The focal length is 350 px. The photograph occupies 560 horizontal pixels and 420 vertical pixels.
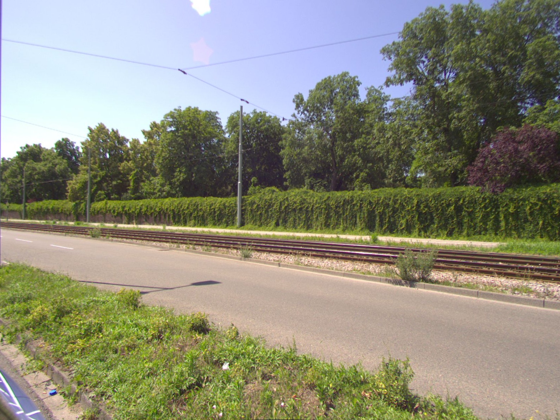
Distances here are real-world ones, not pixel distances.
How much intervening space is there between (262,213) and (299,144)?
27.6 feet

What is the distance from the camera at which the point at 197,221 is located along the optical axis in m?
34.4

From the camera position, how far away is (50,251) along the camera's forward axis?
14.1m

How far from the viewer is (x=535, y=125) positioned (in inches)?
732

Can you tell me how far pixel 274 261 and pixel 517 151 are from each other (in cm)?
1482

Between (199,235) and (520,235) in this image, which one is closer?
(520,235)

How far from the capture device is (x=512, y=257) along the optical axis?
12.6m

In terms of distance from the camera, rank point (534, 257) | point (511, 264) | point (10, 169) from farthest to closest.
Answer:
1. point (10, 169)
2. point (534, 257)
3. point (511, 264)

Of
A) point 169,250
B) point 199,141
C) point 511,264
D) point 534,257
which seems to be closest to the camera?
point 511,264

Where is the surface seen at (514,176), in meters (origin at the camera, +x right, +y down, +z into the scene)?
(12.02, -1.67, 17.83)

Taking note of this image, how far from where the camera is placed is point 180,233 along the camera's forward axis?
27.4 metres

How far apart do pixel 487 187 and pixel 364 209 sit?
7111mm

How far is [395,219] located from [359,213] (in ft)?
7.86

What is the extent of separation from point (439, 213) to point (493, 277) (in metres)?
11.9

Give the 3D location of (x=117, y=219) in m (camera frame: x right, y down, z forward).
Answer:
(-21.31, 1.19, 45.77)

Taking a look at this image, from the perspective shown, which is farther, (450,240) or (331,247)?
(450,240)

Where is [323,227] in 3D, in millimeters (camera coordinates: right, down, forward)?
(3071, 1224, 24741)

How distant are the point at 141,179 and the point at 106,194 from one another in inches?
238

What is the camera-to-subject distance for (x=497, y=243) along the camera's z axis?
1684cm

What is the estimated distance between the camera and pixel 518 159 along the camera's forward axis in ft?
60.0

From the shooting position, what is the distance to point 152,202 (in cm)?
4023

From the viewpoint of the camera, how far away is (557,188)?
1663 centimetres

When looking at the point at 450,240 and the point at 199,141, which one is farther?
the point at 199,141
